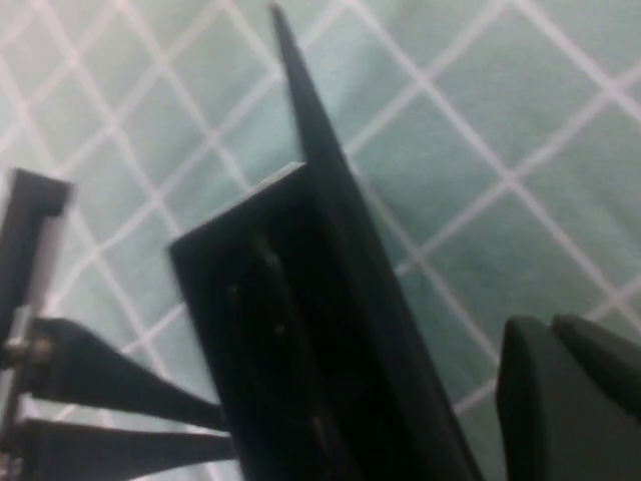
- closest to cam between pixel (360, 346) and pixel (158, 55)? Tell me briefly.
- Of the two, pixel (360, 346) and pixel (158, 55), the one nearest the camera is pixel (360, 346).
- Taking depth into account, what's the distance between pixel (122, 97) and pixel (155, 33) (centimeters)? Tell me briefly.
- distance from pixel (122, 97) to pixel (155, 33) is roughly 3.6 cm
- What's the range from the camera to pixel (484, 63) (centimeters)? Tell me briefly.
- The distance from the camera to pixel (484, 63) is 22.4 cm.
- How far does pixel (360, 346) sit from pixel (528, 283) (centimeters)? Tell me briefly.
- The straight-line distance between pixel (528, 283) and pixel (360, 346) is 6.3 cm.
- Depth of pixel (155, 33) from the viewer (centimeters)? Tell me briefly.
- Seen from the camera, pixel (155, 33) lies at a depth of 30.9 cm.
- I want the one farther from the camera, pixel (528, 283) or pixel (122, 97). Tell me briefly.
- Between pixel (528, 283) and pixel (122, 97), the object deeper in the scene is pixel (122, 97).
